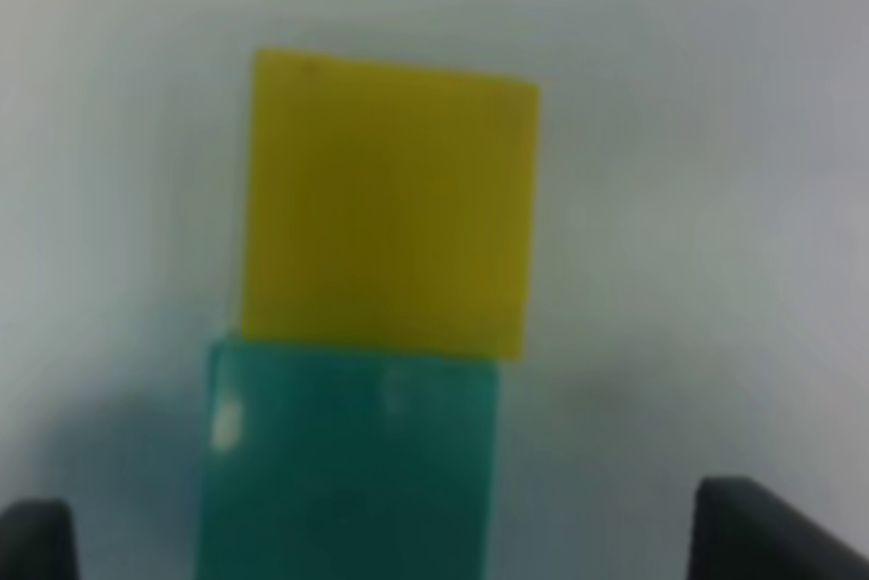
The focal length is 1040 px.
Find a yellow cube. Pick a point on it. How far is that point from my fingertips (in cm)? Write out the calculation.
Where the fingertips would meet: at (367, 547), depth ≈ 12.0 cm
Yellow cube: at (390, 197), depth ≈ 13.9 cm
Forward = object depth - fingertip depth = 13.9 - 12.0 = 1.9 cm
Right of the fingertips ≈ 0.4 cm
Down from the fingertips ≈ -4.2 cm
Straight-line distance = √(forward² + right² + down²) = √(1.9² + 0.4² + (-4.2)²) = 4.6 cm
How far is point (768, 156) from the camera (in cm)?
17.5
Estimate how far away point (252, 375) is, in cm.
13.8
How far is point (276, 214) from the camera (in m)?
0.138
